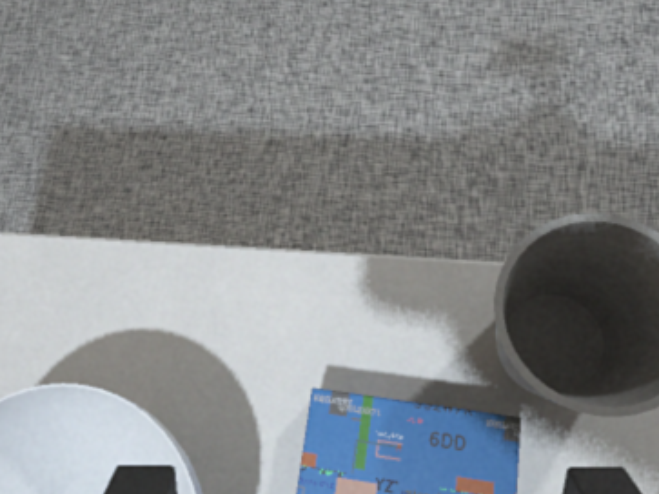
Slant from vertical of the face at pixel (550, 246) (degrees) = 8
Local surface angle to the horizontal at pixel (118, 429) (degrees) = 51
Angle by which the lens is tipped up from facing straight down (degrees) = 18
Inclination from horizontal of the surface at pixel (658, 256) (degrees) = 81
